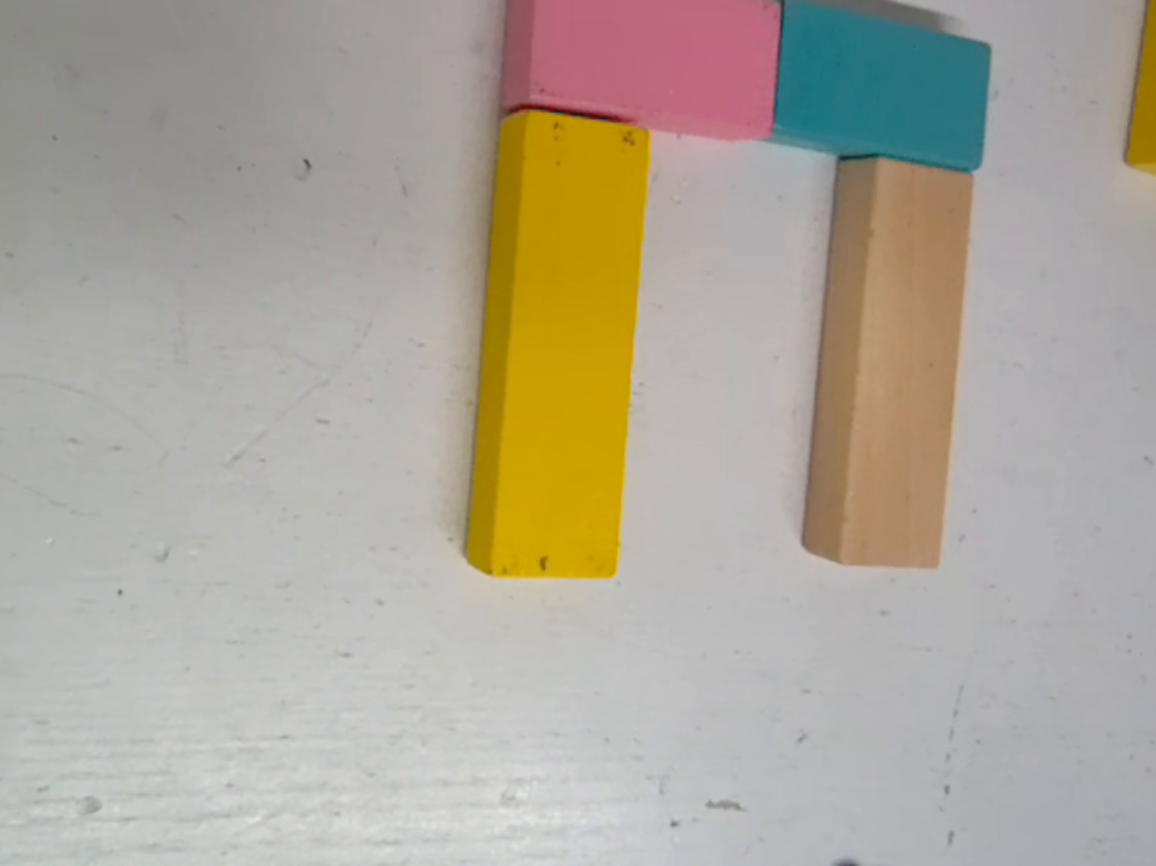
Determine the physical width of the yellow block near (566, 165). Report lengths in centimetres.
3.2cm

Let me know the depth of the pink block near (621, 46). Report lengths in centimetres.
23.3cm

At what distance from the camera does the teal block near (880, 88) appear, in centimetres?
25.5cm

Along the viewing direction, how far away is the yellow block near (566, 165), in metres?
0.230m

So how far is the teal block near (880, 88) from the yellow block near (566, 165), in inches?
3.1in

